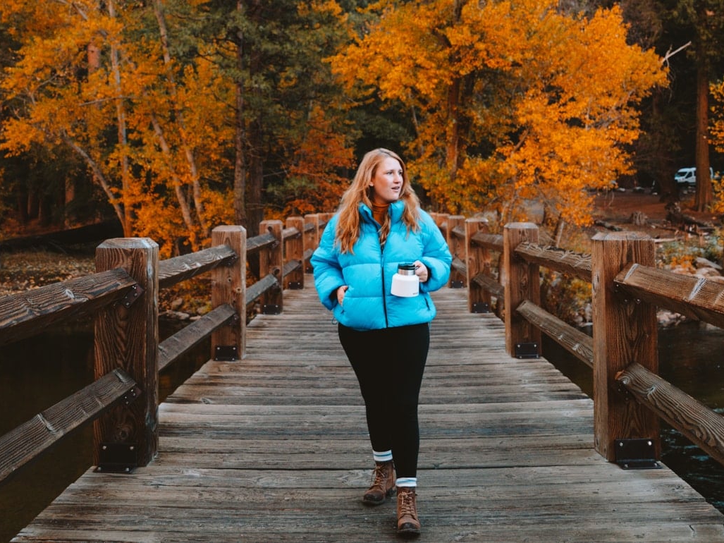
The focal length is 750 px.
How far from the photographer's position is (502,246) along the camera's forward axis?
7.35 meters

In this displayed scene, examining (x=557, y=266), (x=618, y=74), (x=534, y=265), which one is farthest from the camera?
(x=618, y=74)

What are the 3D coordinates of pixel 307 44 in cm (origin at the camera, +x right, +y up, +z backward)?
(-137, 572, -1882)

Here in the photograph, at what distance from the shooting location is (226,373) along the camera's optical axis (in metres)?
5.89

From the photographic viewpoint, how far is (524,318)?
6.18 m

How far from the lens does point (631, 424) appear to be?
377 centimetres

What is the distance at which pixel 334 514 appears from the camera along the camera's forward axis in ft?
10.5

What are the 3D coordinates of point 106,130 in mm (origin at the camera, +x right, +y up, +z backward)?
(-9491, 5216, -27645)

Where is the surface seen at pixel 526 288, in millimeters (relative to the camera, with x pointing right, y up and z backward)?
(1381, -139, -6277)

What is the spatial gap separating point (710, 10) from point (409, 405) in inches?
1228

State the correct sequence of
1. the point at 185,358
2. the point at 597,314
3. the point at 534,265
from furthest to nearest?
the point at 185,358
the point at 534,265
the point at 597,314

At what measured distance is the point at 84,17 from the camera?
2454 centimetres

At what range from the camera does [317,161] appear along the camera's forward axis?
2495 centimetres

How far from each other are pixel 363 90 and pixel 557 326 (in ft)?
67.2

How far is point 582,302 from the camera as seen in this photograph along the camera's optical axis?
22.0 metres

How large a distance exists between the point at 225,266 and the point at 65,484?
6077 millimetres

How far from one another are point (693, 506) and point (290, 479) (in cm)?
181

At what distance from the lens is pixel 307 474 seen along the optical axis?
3671 millimetres

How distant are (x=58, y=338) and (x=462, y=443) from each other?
18.3m

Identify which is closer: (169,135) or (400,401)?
(400,401)

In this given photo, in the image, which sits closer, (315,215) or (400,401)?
(400,401)

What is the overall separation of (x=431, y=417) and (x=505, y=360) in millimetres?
1785

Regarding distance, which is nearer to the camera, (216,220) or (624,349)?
(624,349)
